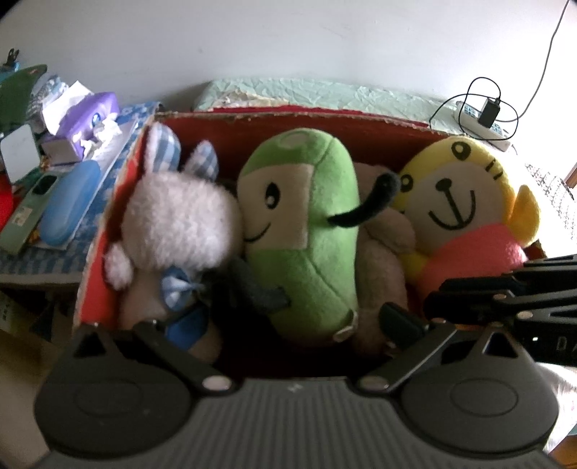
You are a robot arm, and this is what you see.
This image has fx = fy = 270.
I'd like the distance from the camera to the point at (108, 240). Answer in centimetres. About 11.4 centimetres.
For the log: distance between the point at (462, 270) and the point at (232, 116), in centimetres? About 19.7 centimetres.
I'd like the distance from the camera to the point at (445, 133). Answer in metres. About 0.206 metres.
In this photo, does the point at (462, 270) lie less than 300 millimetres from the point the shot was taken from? Yes.
